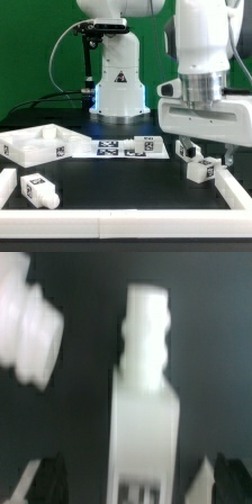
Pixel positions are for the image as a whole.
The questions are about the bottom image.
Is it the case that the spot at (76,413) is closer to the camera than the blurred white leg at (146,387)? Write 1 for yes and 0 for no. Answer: 0
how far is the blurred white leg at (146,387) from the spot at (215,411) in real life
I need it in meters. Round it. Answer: 0.06m
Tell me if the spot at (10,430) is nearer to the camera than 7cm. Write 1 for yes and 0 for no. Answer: 0
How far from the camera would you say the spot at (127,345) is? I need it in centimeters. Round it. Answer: 9cm
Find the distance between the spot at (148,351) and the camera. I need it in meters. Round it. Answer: 0.09m
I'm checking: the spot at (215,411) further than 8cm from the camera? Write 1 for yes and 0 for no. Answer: 1
